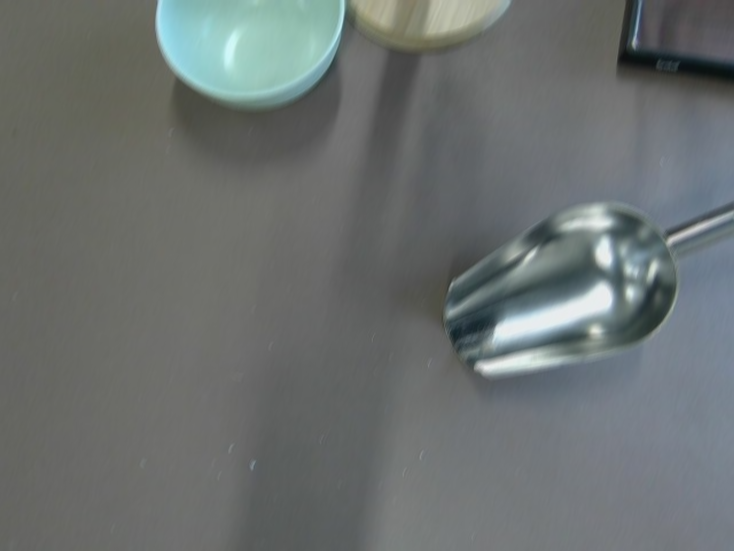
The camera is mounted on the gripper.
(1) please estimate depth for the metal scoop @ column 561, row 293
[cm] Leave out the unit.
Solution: 35.2
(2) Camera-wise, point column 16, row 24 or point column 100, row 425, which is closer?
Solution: point column 100, row 425
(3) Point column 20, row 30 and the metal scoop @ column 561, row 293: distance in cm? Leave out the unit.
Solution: 48.8
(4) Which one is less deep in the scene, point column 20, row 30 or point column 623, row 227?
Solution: point column 623, row 227
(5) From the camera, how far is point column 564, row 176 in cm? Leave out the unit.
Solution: 39.3
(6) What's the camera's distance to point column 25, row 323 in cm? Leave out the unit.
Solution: 40.2
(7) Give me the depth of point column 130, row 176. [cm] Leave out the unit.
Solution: 41.7
